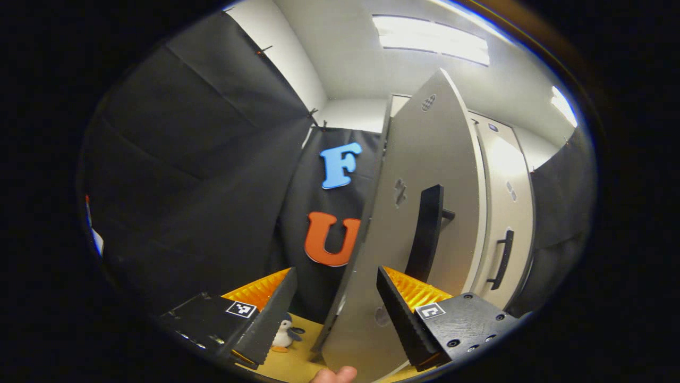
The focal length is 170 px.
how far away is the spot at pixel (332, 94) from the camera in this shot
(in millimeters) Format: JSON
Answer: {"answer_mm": 2143}
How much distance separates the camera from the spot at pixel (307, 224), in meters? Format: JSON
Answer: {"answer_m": 0.910}
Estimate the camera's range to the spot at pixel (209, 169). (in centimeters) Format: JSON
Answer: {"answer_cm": 52.1}
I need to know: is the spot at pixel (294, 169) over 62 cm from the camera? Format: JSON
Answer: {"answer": true}
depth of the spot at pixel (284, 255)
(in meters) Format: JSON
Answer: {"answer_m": 0.881}
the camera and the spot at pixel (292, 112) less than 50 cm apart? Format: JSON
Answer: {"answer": false}
